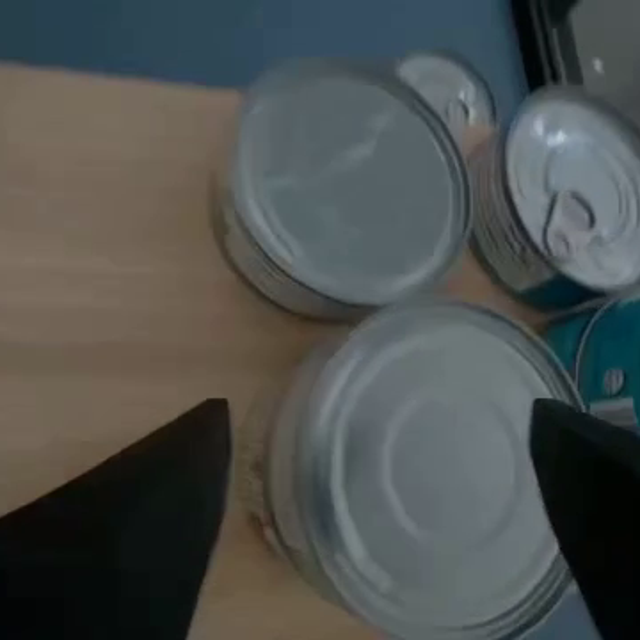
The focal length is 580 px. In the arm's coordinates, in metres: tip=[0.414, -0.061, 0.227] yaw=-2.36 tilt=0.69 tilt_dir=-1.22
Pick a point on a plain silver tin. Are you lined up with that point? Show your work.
Plain silver tin: at (418, 466)
Spot straight below the gripper: (326, 431)
Gap right in the picture: about 0.022 m
Gap up in the picture: about -0.008 m
Picture right, in the arm's axes = (cos(yaw), sin(yaw)) = (cos(-2.36), sin(-2.36)) = (-0.710, -0.704)
Picture up, in the arm's axes = (-sin(yaw), cos(yaw)) = (0.704, -0.710)
Move = gap right * picture right + gap up * picture up = 0.022 * (-0.710, -0.704) + (-0.008) * (0.704, -0.710) = (-0.021, -0.010) m
New position = tip + move = (0.414, -0.061) + (-0.021, -0.010) = (0.393, -0.071) m
Distance to move = sqrt((-0.021)^2 + (-0.010)^2) = 0.023 m
Lined up (within 0.02 m)? 0.023 >= 0.02, so no
